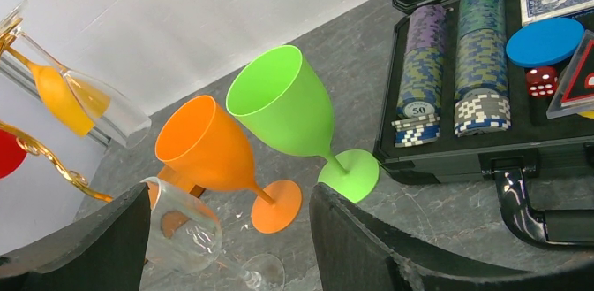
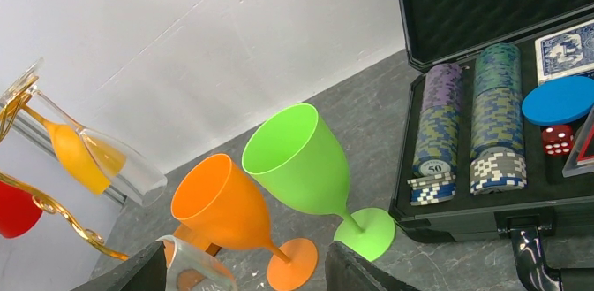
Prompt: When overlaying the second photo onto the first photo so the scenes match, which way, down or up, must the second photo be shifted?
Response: Up

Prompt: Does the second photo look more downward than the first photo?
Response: No

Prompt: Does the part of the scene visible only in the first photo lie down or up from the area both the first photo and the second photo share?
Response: Down

